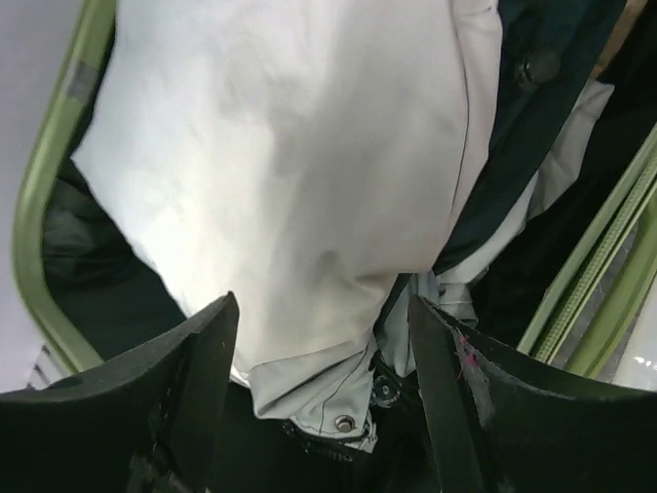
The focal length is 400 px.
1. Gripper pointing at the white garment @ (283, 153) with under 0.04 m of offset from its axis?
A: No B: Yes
B
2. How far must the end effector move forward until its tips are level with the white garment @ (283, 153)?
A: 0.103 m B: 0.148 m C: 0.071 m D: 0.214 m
C
